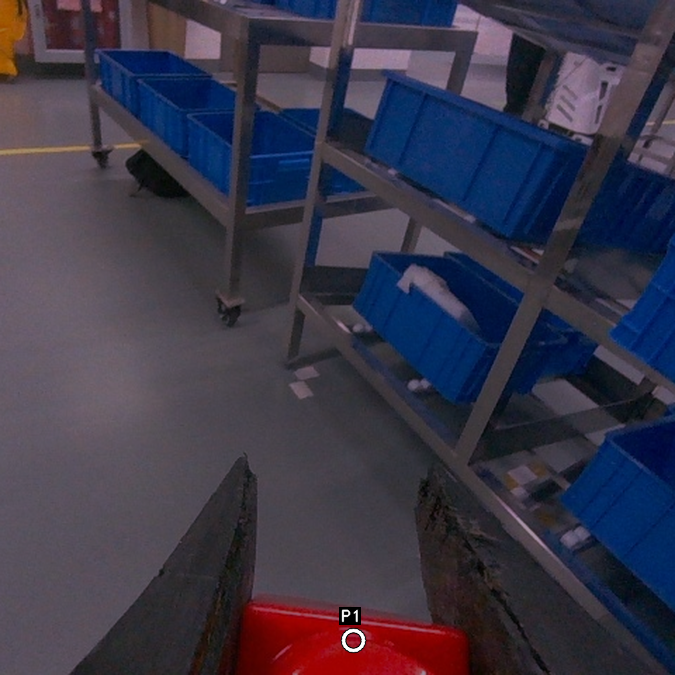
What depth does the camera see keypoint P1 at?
~76 mm.
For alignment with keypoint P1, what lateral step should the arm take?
Right: 1 mm.
